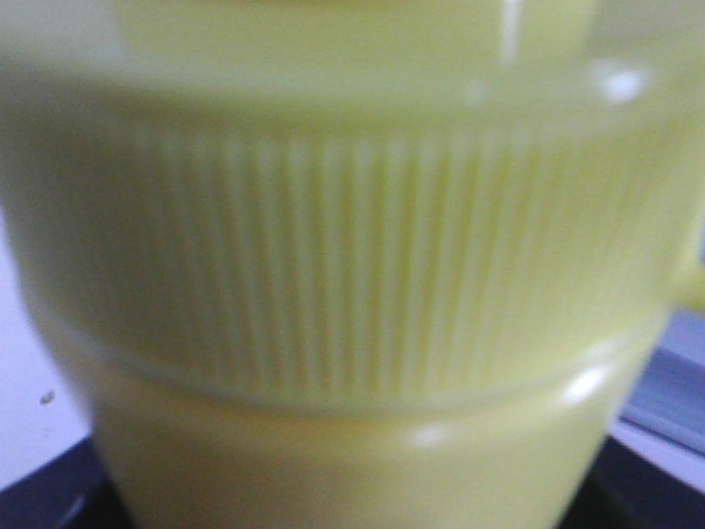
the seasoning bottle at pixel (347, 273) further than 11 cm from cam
No
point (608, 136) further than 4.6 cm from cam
Yes
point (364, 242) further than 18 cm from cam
No
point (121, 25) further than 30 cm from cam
No
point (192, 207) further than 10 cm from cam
No
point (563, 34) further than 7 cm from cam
Yes
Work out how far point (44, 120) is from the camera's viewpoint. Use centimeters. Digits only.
9.4
